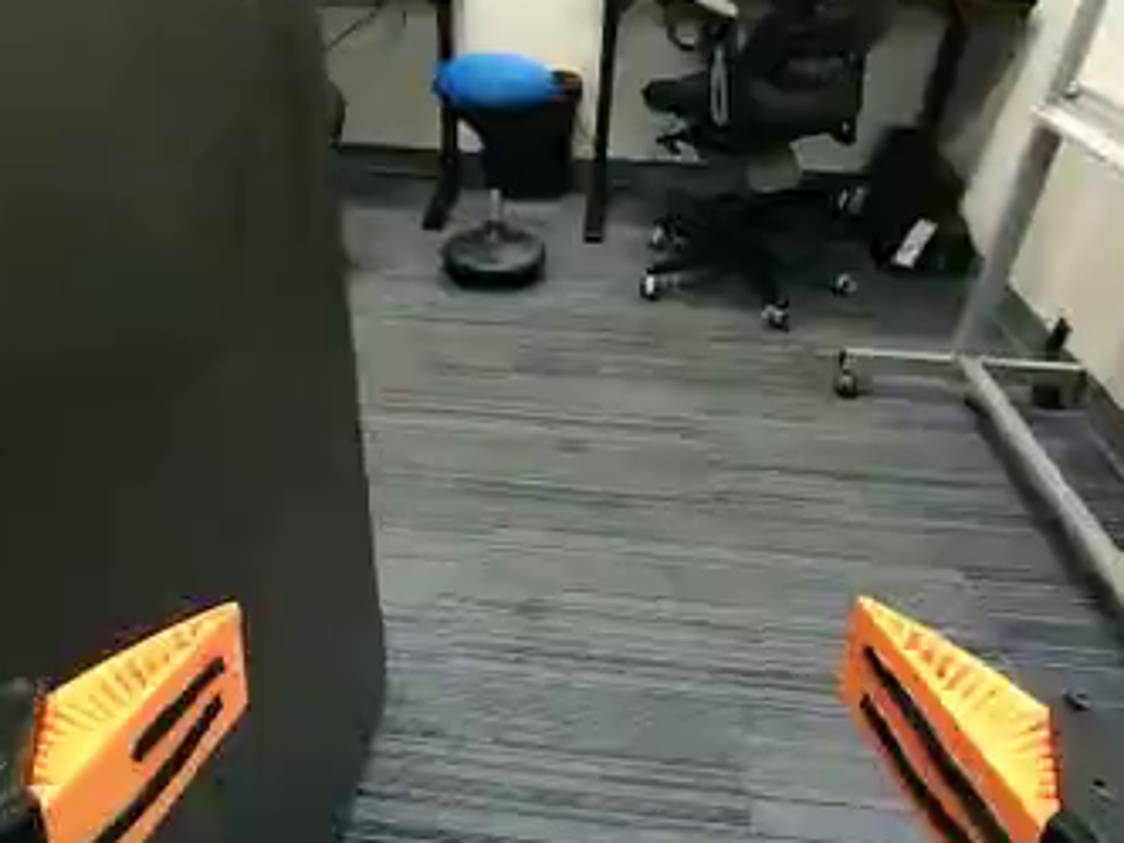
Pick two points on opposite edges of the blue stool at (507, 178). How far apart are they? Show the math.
Physical size ≈ 60.6 cm
Edge pixels: (507, 55), (507, 286)
Apparent size = 286 - 55 = 231 px
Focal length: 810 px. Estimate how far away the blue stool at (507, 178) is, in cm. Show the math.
Distance = focal length × physical size / apparent size = 810 × 60.6 / 231 = 212.5 cm
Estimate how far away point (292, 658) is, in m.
0.746
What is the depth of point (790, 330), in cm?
221.9
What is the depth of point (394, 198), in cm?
295.5
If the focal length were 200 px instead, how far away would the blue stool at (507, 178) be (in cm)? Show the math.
Distance = focal length × physical size / apparent size = 200 × 60.6 / 231 = 52.5 cm
